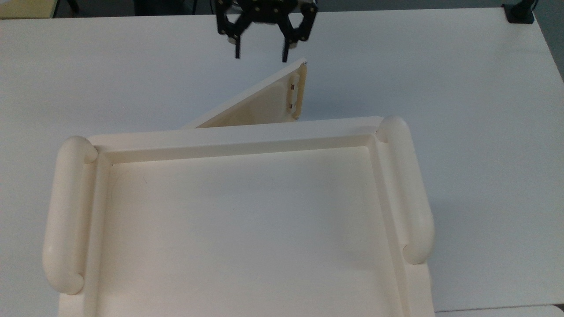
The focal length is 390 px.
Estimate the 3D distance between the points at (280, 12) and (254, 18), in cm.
3.9
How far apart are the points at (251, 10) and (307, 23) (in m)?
0.082
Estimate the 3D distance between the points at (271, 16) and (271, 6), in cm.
1.6
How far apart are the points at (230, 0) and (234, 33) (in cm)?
4.9
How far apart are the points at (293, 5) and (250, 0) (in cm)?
5.9
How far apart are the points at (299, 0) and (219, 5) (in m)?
0.110
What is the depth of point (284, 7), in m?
0.539
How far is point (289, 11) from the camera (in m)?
0.546
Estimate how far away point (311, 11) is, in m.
0.544
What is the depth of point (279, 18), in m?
0.547
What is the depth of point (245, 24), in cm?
55.4
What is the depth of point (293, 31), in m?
0.583
